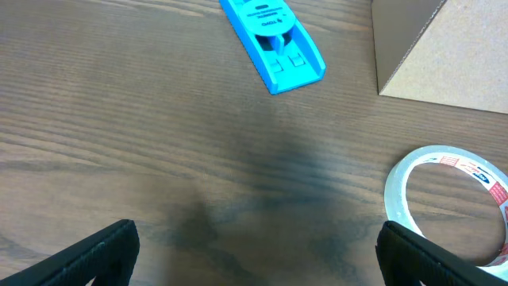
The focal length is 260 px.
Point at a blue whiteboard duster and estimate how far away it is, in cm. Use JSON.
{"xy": [281, 48], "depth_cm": 23.4}
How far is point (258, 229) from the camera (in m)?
0.171
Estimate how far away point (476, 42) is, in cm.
16.8
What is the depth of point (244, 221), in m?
0.174
